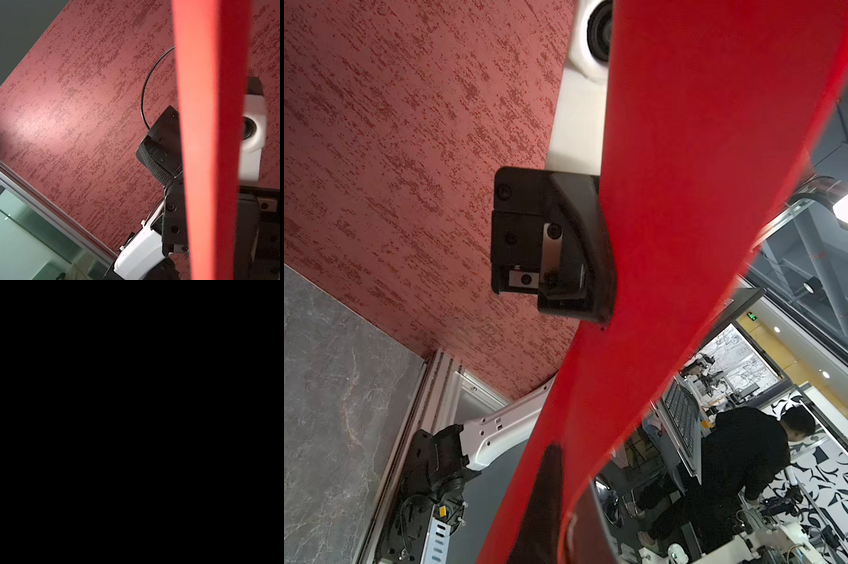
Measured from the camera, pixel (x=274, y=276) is 6.8 in away.
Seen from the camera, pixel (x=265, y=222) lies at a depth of 6.9 in.
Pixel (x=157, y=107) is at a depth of 28.5 in.
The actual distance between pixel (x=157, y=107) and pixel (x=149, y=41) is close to 6.5 in.
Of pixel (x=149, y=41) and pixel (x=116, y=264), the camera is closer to pixel (x=116, y=264).
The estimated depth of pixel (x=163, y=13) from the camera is 26.4 in.
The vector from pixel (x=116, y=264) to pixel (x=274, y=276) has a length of 12.8 in.
